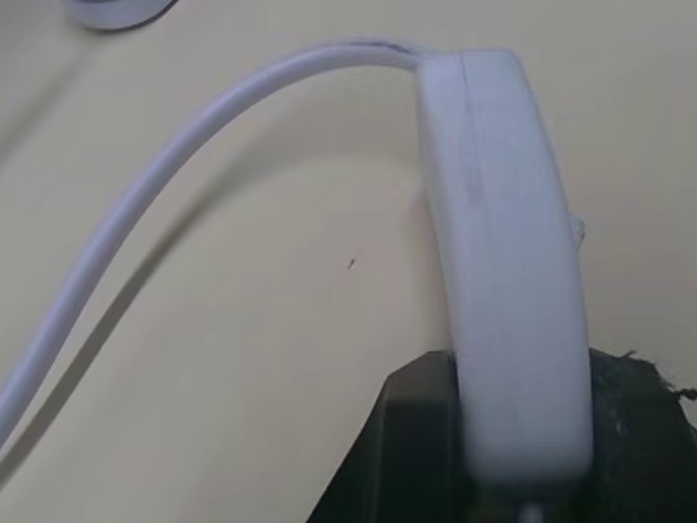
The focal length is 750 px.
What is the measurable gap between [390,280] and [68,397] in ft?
0.176

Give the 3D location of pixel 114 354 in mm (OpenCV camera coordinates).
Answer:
(-37, 15, 124)

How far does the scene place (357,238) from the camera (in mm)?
126

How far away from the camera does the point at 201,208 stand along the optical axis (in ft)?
0.454

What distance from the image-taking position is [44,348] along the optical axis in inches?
4.86

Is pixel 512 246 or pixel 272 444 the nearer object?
pixel 512 246

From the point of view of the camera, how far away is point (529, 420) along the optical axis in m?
0.071

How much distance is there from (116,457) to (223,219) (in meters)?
0.044

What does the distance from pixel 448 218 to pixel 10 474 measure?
0.079 m

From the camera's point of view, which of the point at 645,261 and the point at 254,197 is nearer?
the point at 645,261

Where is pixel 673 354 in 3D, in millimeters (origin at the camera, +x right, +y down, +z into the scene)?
(47, 13, 102)

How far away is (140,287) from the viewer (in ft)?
0.431

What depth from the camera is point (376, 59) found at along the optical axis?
5.19 inches

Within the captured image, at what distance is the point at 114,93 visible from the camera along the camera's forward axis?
0.543 feet

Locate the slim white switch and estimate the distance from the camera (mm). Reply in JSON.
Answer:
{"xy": [505, 284], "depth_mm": 77}

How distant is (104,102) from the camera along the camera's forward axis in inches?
6.46

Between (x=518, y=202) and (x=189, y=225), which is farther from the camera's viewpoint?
(x=189, y=225)

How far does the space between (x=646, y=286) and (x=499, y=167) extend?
0.131 ft
